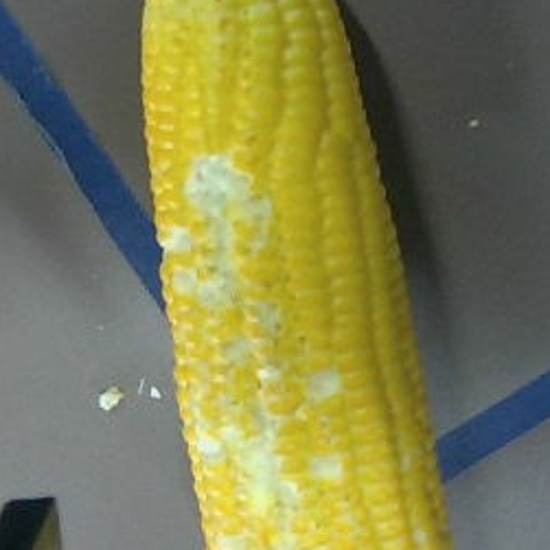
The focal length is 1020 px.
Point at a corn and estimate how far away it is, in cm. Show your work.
Position in the image: (301, 386)
Edges: (163, 266), (390, 226)
Size in the image = √((390 − 163)² + (266 − 226)²) = 230 px
True size ≈ 4.6 cm
Depth = focal length × true size / size in the image = 1020 × 4.6 / 230 = 20.4 cm
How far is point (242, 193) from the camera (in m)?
0.19
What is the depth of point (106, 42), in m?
0.23
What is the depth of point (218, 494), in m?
0.20
